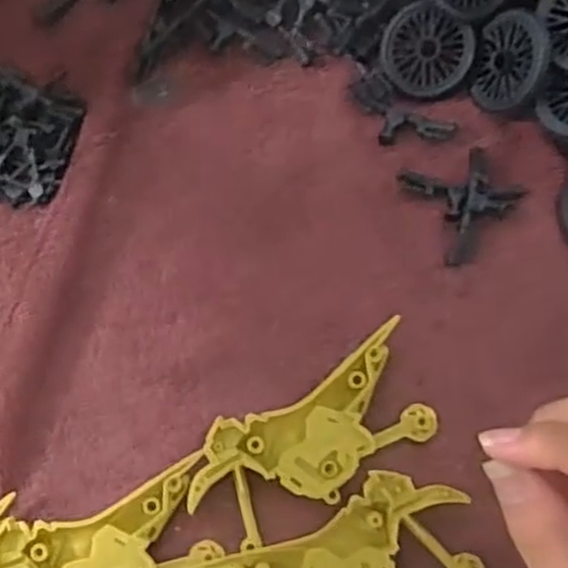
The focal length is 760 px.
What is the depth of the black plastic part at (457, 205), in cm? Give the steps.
Opposite edges: (402, 171), (458, 267)
Physical span ≈ 4.5 cm
Span in pixels = sqrt((458 - 402)^2 + (267 - 171)^2) = 111 px
Distance = focal length * physical span / span in pixels = 760 * 4.5 / 111 = 30.8 cm
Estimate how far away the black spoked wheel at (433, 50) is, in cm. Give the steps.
Opposite edges: (425, 0), (425, 100)
Physical span ≈ 4.2 cm
Span in pixels = 100 - 0 = 100 px
Distance = focal length * physical span / span in pixels = 760 * 4.2 / 100 = 31.9 cm
